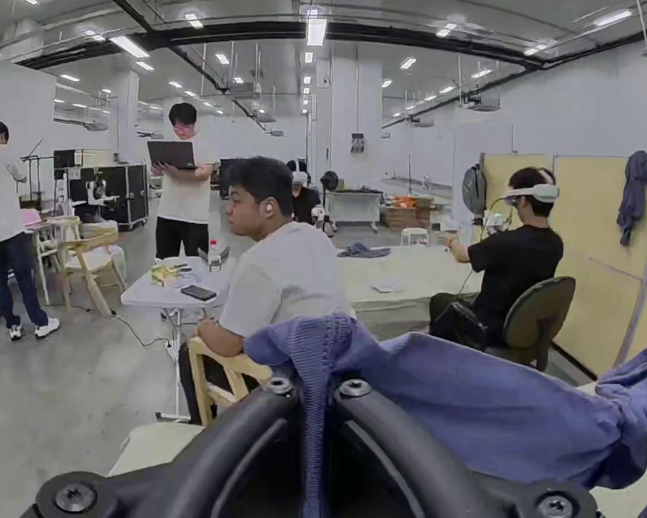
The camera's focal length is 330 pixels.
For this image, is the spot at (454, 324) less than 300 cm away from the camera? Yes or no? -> yes
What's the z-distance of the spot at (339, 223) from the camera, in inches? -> 252.8 in
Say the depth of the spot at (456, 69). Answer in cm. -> 700.1 cm
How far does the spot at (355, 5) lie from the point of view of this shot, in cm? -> 525.6 cm
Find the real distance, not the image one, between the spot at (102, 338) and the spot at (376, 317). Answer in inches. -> 78.7 in
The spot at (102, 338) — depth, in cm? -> 215.4 cm
